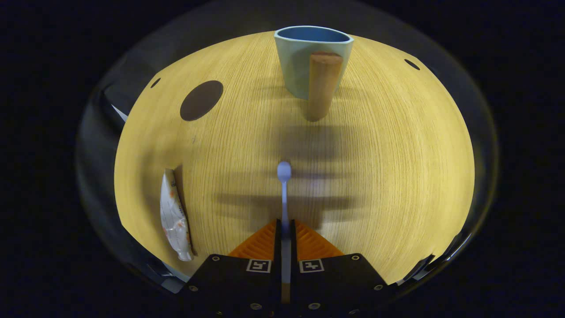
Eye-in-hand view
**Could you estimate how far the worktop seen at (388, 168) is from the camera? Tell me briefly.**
Maybe 0.134 meters.

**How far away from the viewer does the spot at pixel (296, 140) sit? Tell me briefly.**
0.155 meters, roughly.

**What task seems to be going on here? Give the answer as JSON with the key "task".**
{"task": "manipulating a thin utensil on a table, perhaps to move it to the cup"}

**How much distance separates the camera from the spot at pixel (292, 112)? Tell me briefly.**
Roughly 0.161 meters from the viewpoint.

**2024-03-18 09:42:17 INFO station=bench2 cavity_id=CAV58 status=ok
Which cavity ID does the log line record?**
The cavity ID is CAV58.

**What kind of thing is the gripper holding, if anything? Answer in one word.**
utensil

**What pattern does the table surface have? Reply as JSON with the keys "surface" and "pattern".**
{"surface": "table", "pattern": "fine wood-grain lines"}

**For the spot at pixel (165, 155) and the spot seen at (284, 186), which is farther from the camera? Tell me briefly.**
The spot at pixel (165, 155), I'd say.

